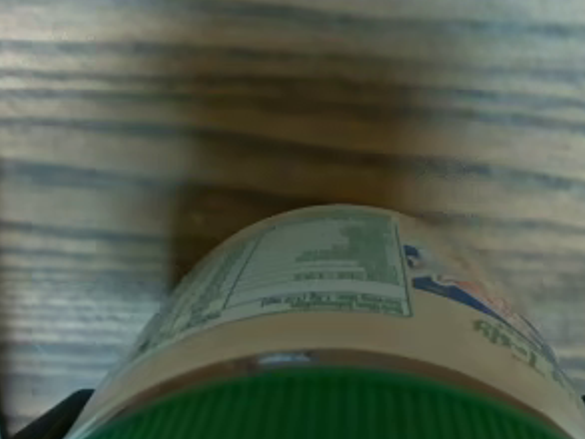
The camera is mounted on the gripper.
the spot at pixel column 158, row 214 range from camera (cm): 11.6
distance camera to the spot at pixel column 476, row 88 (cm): 10.5
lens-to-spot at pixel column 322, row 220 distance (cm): 10.7
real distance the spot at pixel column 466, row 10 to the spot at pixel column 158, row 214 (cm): 6.3
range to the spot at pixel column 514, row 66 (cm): 10.3
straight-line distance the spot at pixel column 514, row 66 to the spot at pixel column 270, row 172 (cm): 4.5
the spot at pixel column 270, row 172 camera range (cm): 11.2
